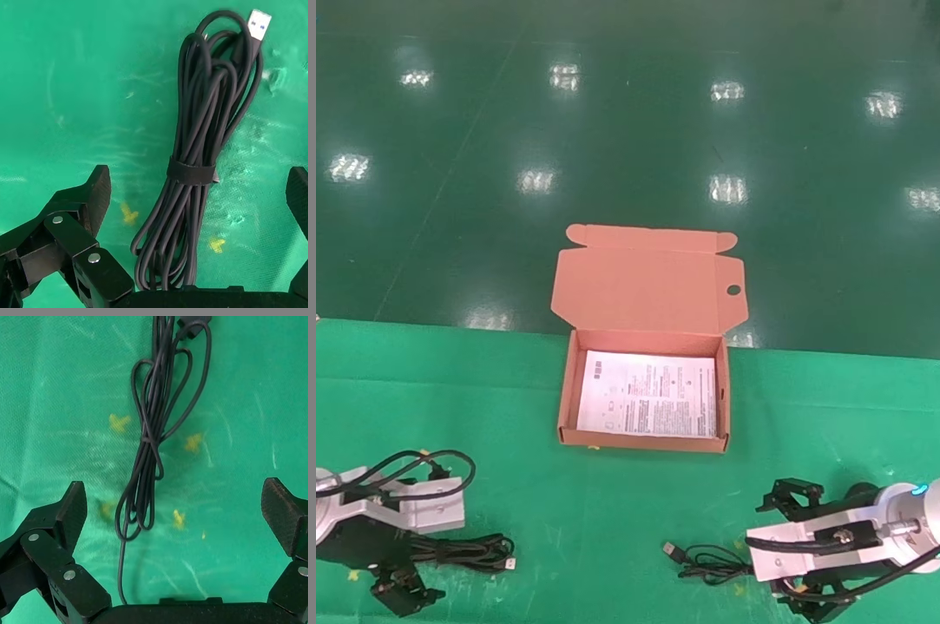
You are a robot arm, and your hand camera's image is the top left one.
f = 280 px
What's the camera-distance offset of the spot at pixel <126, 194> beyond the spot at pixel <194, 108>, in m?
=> 0.038 metres.
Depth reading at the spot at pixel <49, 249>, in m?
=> 0.106 metres.
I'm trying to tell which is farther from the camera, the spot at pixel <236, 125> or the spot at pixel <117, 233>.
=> The spot at pixel <117, 233>.
